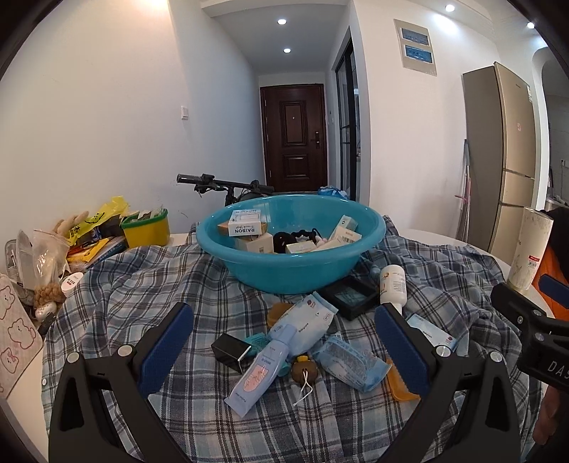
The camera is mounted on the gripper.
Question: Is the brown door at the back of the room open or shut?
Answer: The brown door is shut.

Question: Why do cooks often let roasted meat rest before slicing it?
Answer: Resting helps the meat keep more of its juices when it is cut.

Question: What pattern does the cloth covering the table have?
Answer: The cloth has a checked pattern of crossing lines.

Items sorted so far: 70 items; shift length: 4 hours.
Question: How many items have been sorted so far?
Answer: 70 items

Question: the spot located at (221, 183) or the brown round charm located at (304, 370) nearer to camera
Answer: brown round charm

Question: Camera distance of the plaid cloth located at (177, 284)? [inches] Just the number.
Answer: 14.1

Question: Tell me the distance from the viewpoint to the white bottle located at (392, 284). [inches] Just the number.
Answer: 10.5

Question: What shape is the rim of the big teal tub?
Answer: The rim of the tub is round.

